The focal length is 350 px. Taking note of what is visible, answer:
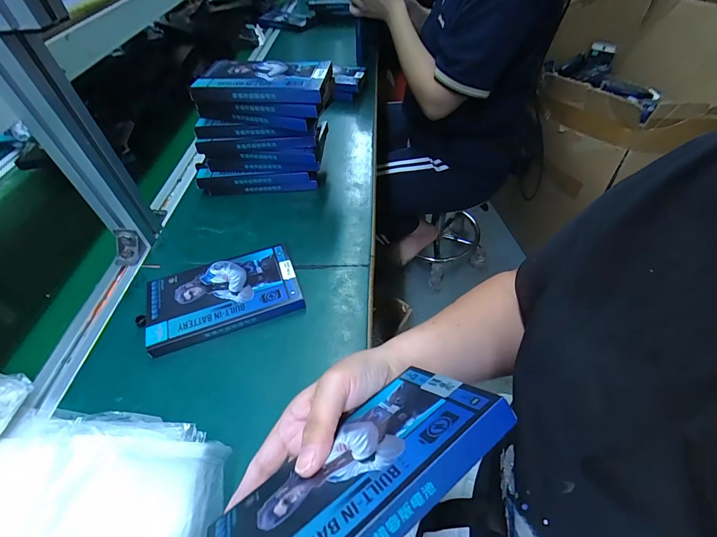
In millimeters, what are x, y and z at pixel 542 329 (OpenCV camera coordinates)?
(106, 35, 201)

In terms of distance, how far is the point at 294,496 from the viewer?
19.0 centimetres

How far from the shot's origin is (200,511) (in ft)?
0.791

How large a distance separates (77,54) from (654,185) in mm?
1339

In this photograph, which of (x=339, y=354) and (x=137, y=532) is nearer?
(x=137, y=532)

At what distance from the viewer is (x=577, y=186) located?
3.149 ft

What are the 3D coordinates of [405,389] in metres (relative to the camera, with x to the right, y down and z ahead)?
(0.032, 0.082, 0.235)

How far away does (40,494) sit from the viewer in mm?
278

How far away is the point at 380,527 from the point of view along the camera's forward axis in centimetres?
15.0

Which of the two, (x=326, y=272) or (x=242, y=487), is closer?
(x=242, y=487)

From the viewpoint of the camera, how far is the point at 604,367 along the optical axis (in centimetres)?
17.0

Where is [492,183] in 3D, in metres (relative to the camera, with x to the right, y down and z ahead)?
(0.365, -0.233, 0.949)

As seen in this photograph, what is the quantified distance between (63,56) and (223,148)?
0.874 m

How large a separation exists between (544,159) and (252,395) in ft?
3.311

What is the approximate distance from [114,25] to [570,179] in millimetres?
1357

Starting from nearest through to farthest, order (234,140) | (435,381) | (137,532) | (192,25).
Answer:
(435,381), (137,532), (234,140), (192,25)

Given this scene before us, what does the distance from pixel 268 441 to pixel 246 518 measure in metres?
0.058

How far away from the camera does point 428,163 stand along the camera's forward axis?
91.9 cm

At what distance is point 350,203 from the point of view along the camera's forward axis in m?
0.530

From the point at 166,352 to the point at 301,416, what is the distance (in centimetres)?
19.6

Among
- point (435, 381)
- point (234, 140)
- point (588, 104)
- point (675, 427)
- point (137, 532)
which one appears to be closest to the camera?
point (675, 427)

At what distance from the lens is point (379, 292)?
1.211m

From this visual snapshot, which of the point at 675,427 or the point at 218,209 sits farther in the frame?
the point at 218,209
